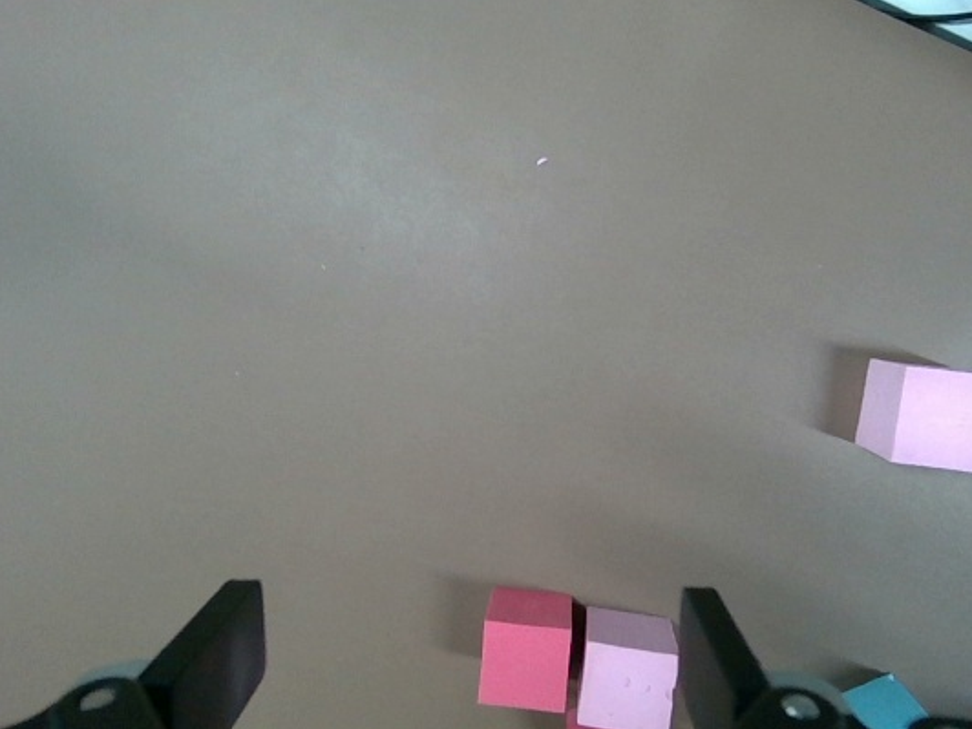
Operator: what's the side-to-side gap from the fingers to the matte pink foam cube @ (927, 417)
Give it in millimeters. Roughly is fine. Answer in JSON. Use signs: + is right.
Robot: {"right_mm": 270}
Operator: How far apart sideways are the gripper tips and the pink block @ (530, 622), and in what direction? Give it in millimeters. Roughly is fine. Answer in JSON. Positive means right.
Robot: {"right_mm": 19}
